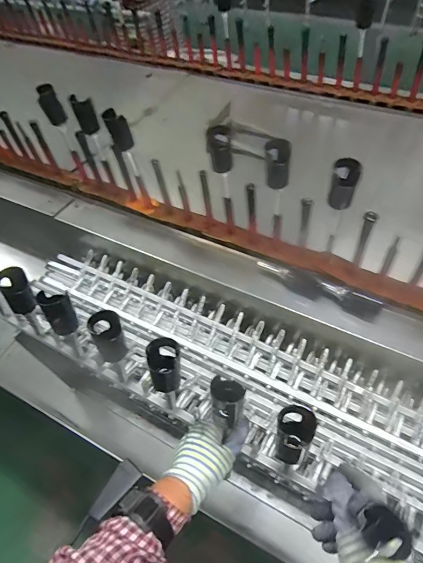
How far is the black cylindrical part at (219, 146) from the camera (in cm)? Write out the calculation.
Edges: (217, 124), (221, 174)
True size ≈ 8.8 cm
Size in the image = √((221 − 217)² + (174 − 124)²) = 50 px
Focal length ≈ 380 px
Depth = focal length × true size ÷ size in the image = 380 × 8.8 ÷ 50 = 66.9 cm
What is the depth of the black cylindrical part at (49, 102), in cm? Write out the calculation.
Edges: (40, 84), (61, 126)
True size ≈ 10.0 cm
Size in the image = √((61 − 40)² + (126 − 84)²) = 47 px
Depth = focal length × true size ÷ size in the image = 380 × 10.0 ÷ 47 = 80.9 cm
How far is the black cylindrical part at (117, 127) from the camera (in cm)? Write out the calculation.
Edges: (109, 108), (128, 150)
True size ≈ 9.1 cm
Size in the image = √((128 − 109)² + (150 − 108)²) = 46 px
Depth = focal length × true size ÷ size in the image = 380 × 9.1 ÷ 46 = 75.2 cm
